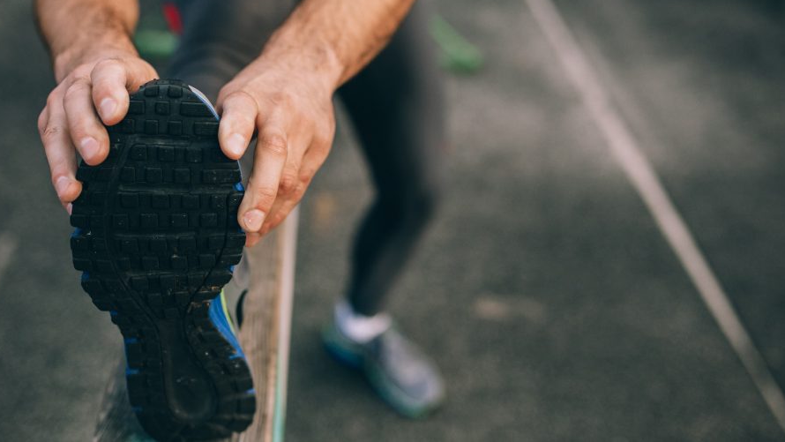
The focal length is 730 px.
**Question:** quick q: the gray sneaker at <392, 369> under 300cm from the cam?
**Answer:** Yes.

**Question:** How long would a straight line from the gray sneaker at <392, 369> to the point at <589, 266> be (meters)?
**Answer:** Around 0.529m.

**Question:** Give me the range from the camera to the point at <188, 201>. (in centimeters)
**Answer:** I'd say 52.5cm.

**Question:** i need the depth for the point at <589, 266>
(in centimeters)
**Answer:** 146.2cm, roughly.

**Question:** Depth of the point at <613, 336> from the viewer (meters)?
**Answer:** About 1.331m from the camera.

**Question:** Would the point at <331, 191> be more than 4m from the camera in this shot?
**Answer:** No.

